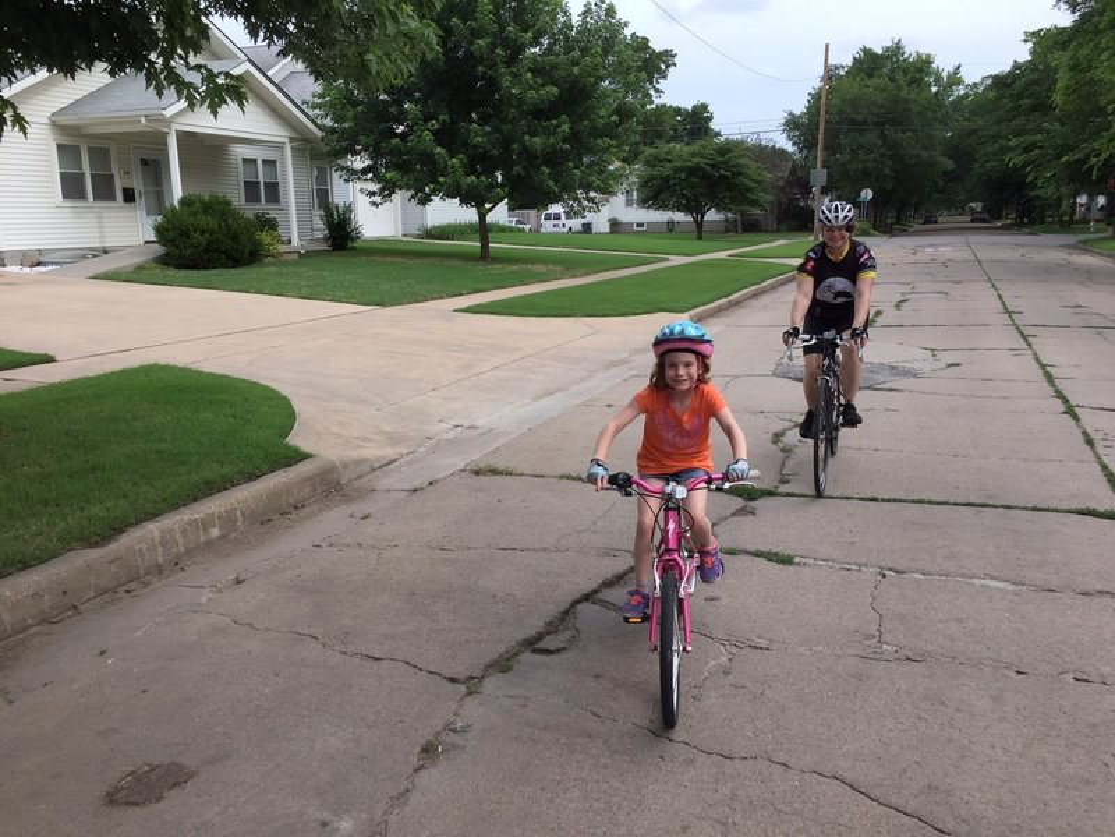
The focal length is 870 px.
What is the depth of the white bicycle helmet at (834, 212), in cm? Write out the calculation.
Endpoints: (817, 214), (855, 214)
Actual span ~ 27.1 cm
Span in the image = 855 - 817 = 38 px
Depth = focal length * actual span / span in the image = 870 * 27.1 / 38 = 620.4 cm
